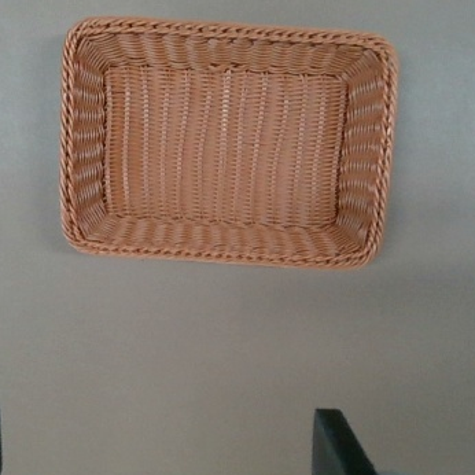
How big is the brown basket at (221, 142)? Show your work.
Actual size: about 34.1 cm
Edge pixels: (63, 132), (390, 152)
Apparent size = sqrt((390 - 63)^2 + (152 - 132)^2) = 328 px
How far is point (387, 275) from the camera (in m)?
0.638
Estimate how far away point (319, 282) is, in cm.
63.9
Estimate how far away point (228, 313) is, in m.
0.646
